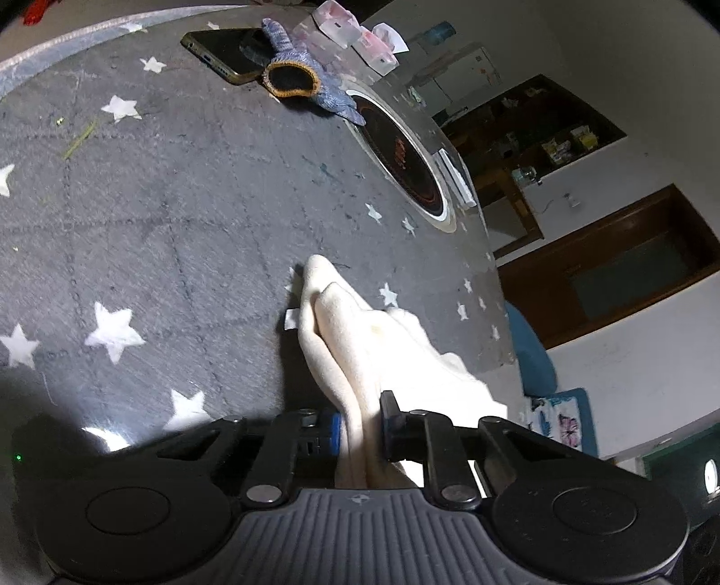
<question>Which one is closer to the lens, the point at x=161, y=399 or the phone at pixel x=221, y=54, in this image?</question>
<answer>the point at x=161, y=399</answer>
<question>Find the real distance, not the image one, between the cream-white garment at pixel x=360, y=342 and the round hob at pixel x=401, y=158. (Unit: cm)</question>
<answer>approx. 42.0 centimeters</answer>
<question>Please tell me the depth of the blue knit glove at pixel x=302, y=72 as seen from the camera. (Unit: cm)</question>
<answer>approx. 24.0 centimeters</answer>
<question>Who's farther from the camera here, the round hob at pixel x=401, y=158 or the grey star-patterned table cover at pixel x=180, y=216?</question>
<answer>the round hob</answer>
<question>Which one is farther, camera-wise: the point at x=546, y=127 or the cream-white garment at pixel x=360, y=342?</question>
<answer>the point at x=546, y=127</answer>
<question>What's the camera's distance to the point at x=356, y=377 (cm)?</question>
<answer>approx. 14.1 centimeters</answer>
